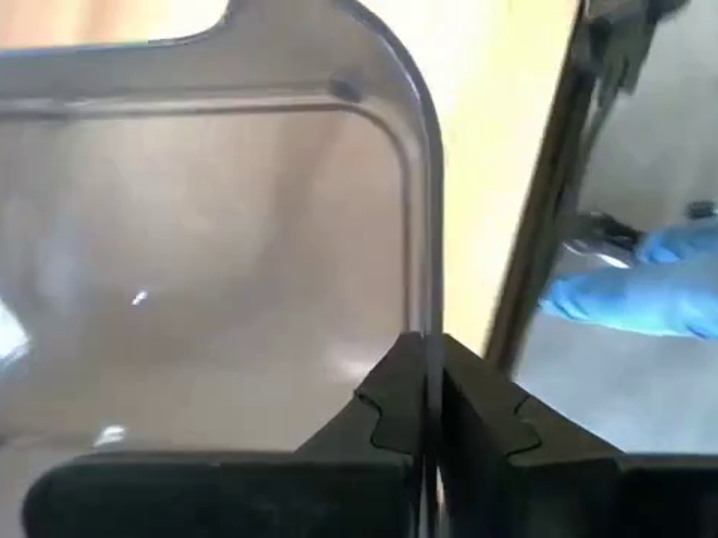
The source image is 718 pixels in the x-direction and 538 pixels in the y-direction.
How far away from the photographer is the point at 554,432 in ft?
0.201

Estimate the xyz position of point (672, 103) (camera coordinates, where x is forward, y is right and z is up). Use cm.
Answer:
(115.4, 78.3, 41.4)

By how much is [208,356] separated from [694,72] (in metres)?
1.416

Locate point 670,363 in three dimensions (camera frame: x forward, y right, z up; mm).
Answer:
(1185, 803, -244)

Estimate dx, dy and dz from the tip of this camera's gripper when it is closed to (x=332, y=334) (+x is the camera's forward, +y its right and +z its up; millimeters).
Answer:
(110, -29, -9)

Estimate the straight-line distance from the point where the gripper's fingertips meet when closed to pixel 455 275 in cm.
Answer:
15.4

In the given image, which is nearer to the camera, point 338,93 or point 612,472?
point 612,472

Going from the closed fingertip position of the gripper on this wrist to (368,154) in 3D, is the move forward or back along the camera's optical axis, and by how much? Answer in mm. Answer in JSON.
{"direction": "forward", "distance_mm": 118}

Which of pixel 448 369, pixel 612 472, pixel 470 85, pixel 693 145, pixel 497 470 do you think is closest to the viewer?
pixel 612 472

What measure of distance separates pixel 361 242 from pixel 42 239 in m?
0.144

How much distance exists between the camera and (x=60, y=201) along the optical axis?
0.227 metres

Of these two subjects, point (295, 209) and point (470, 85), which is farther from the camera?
point (470, 85)

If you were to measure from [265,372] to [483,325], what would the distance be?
0.390ft

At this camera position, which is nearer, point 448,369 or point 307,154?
point 448,369

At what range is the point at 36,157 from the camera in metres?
0.224

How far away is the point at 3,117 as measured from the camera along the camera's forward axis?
0.222 meters

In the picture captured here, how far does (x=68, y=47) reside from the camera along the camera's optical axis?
218 millimetres

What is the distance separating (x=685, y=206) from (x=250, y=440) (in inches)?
51.62

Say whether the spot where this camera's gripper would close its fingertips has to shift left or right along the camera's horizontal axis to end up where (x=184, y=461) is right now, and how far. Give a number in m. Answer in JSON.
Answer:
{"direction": "left", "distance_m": 0.030}

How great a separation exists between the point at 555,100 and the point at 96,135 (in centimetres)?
23.2

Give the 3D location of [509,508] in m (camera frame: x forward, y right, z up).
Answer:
(0.058, 0.018, -0.029)

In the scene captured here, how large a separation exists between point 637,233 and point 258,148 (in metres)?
1.088

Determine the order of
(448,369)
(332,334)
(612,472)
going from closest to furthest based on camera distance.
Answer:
(612,472), (448,369), (332,334)

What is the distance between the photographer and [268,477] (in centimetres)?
3.4

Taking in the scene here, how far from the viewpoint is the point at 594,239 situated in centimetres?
105.2

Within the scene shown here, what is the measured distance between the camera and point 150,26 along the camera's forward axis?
22.4 cm

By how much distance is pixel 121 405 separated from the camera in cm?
22.2
